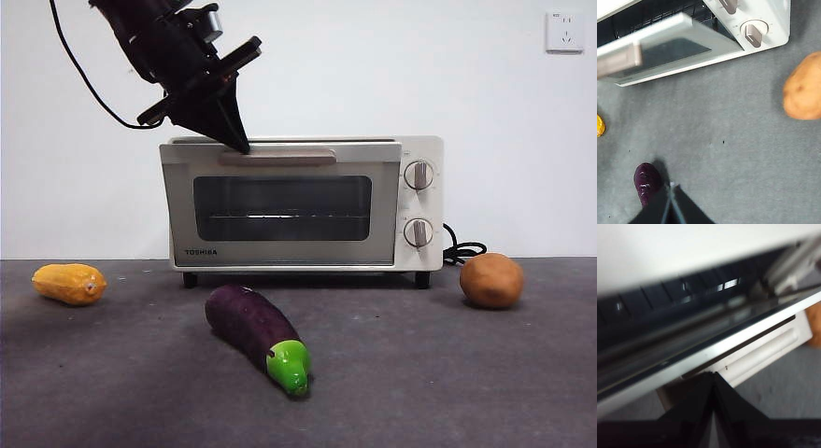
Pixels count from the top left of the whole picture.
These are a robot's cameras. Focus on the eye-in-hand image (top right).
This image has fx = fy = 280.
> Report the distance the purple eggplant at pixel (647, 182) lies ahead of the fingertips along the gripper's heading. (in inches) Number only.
11.7
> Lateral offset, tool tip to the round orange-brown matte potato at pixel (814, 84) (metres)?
0.169 right
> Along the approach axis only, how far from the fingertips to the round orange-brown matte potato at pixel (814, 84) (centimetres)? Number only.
22.0
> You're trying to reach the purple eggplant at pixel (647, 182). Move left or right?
left
